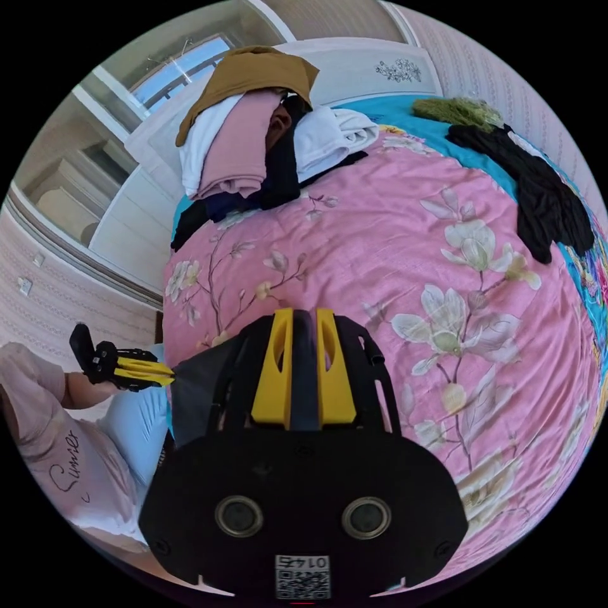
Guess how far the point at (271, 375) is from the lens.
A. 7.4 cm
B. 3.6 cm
A. 7.4 cm
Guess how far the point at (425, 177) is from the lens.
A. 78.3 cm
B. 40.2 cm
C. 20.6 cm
C. 20.6 cm
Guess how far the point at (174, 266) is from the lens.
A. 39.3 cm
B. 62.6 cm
A. 39.3 cm
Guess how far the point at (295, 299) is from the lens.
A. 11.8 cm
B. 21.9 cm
B. 21.9 cm
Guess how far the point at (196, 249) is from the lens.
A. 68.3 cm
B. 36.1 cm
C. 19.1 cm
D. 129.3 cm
B. 36.1 cm
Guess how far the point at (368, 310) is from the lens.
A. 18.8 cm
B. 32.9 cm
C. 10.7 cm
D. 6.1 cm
A. 18.8 cm
